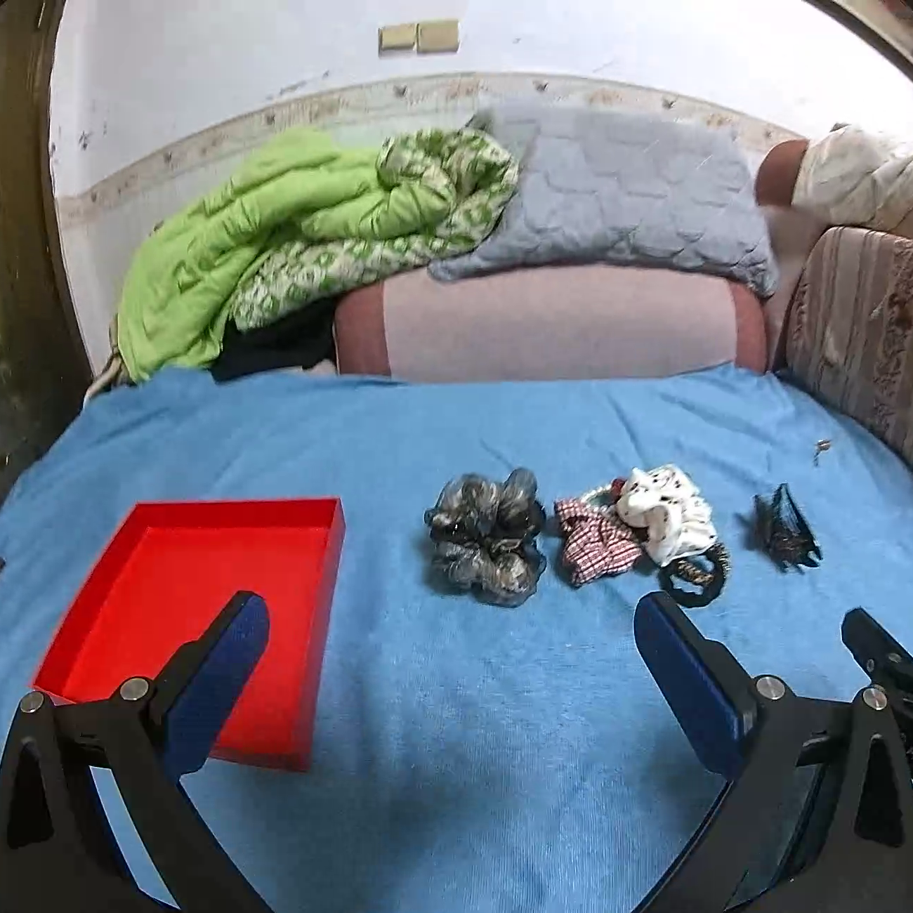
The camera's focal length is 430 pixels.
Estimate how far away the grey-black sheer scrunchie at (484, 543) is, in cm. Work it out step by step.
Actual size ≈ 9.8 cm
Opposite edges: (479, 474), (492, 602)
Size in pixels = √((492 - 479)² + (602 - 474)²) = 129 px
Depth = focal length × actual size / size in pixels = 430 × 9.8 / 129 = 32.7 cm
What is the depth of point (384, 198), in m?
0.600
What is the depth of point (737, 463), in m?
0.433
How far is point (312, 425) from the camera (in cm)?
55.6
